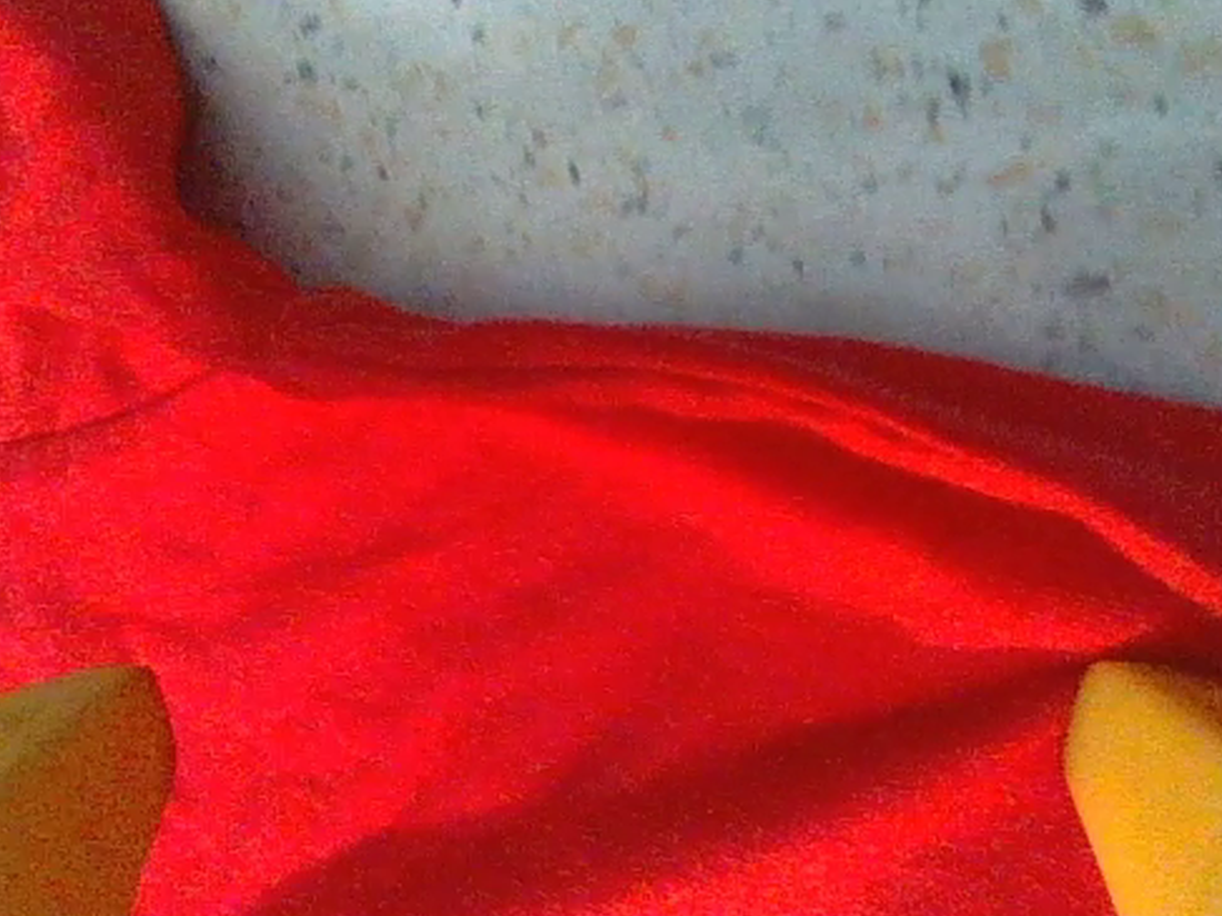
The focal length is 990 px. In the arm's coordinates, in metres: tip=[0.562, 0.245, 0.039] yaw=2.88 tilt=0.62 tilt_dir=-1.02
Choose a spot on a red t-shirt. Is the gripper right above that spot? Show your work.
Red t-shirt: at (555, 568)
Where the gripper would land: (708, 643)
Gap right in the image ≈ -0.020 m
Gap up in the image ≈ 0.007 m
Image right, in the arm's axes = (cos(yaw), sin(yaw)) = (cos(2.88), sin(2.88)) = (-0.966, 0.259)
Image up, in the arm's axes = (-sin(yaw), cos(yaw)) = (-0.259, -0.966)
Move = gap right * image right + gap up * image up = -0.020 * (-0.966, 0.259) + 0.007 * (-0.259, -0.966) = (0.018, -0.012) m
Target = tip + move = (0.562, 0.245) + (0.018, -0.012) = (0.580, 0.233) m
Length of the move = sqrt(0.018^2 + (-0.012)^2) = 0.022 m
Lined up (within 0.02 m)? 0.022 >= 0.02, so no
